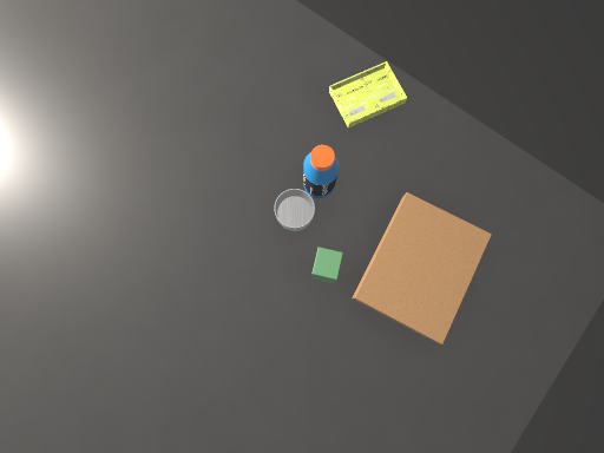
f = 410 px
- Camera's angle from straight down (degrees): 12°
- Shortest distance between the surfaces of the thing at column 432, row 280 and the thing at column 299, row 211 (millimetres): 102 mm
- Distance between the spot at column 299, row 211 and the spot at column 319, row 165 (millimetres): 118 mm
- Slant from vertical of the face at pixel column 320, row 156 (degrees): 90°
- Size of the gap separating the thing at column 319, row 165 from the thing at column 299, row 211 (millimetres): 6 mm
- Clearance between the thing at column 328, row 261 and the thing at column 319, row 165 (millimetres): 85 mm
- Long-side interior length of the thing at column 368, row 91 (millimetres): 95 mm
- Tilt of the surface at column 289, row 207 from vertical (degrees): 90°
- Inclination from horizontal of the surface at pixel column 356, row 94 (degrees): 0°
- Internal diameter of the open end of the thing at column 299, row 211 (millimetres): 55 mm
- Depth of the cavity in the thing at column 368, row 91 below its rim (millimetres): 14 mm
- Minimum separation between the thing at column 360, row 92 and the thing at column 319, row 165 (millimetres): 77 mm
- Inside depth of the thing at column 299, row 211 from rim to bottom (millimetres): 29 mm
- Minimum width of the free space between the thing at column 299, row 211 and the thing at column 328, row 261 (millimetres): 41 mm
